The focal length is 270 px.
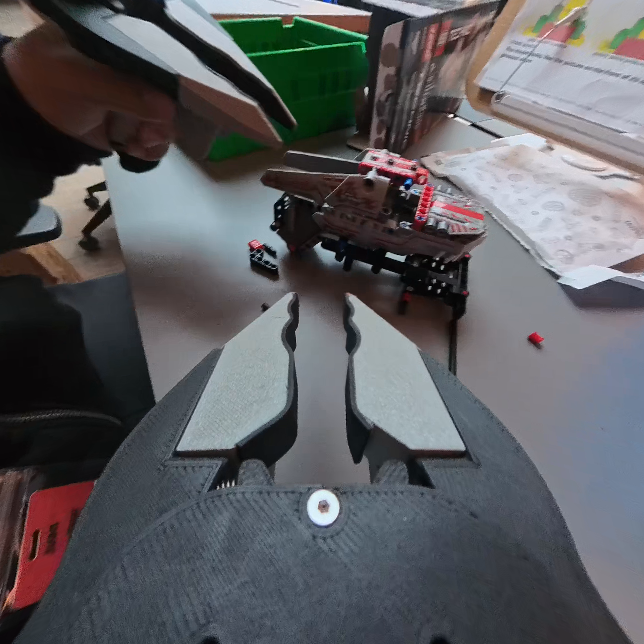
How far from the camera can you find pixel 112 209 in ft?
0.97

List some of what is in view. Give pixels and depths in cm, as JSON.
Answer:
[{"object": "green bin", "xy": [306, 69], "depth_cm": 35.1}]

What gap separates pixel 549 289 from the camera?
25.0 centimetres

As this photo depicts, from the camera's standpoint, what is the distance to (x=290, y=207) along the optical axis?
0.737 ft

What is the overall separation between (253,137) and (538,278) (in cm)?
27.6

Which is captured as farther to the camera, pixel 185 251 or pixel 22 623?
pixel 185 251

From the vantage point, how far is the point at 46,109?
0.18 m

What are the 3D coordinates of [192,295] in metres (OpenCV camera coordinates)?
(-0.110, -0.023, 0.229)

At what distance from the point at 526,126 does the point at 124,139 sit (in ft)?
1.43

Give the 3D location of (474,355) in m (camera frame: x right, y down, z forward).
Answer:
(0.116, 0.025, 0.205)

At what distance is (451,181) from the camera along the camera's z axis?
36.6 cm

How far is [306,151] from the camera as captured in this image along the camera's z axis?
40.2cm

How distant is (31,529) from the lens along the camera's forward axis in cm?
15.6

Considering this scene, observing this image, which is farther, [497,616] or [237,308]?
[237,308]

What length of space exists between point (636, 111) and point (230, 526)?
18.62 inches

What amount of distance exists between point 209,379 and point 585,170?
0.56 m

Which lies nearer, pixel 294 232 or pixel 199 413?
pixel 199 413

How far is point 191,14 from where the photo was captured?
179 mm
